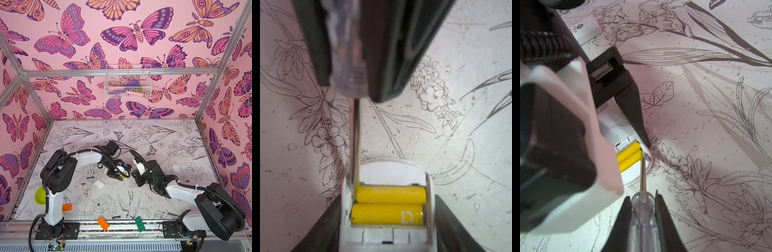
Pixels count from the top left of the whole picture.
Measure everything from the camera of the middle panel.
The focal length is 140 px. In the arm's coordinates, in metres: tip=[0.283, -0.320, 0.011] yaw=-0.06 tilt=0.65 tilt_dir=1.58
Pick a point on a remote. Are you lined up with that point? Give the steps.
Remote: pixel (385, 236)
Spot straight below the gripper: (386, 205)
Offset right in the picture ≈ 0.000 m
Offset up in the picture ≈ -0.012 m
Picture right, in the arm's axes = (cos(yaw), sin(yaw)) = (cos(-0.06), sin(-0.06)) = (0.998, -0.060)
Picture up, in the arm's axes = (-sin(yaw), cos(yaw)) = (0.060, 0.998)
Move = offset right × picture right + offset up × picture up = 0.000 × (0.998, -0.060) + (-0.012) × (0.060, 0.998) = (-0.001, -0.012) m
New position = tip + move = (0.283, -0.320) + (-0.001, -0.012) = (0.282, -0.332) m
Length of the move = √((-0.001)² + (-0.012)²) = 0.012 m
Lined up (within 0.02 m)? 0.012 < 0.02, so yes
